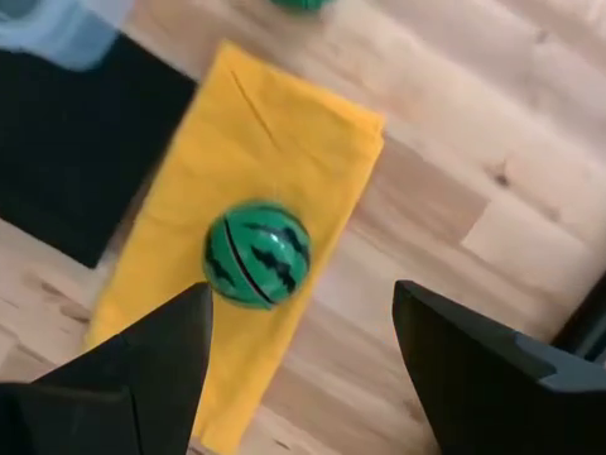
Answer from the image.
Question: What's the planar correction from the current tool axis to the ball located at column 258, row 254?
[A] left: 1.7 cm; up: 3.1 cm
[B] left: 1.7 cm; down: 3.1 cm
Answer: B

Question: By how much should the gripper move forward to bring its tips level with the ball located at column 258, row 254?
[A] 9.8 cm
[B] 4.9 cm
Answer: A

